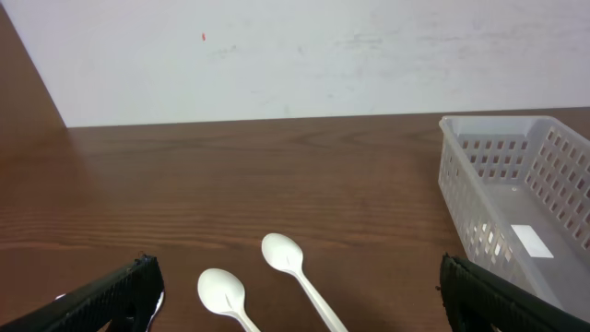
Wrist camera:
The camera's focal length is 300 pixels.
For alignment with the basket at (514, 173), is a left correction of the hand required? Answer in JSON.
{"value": false}
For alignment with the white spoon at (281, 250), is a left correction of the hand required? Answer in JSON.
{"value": true}
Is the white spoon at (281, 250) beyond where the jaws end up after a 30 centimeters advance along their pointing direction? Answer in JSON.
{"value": false}
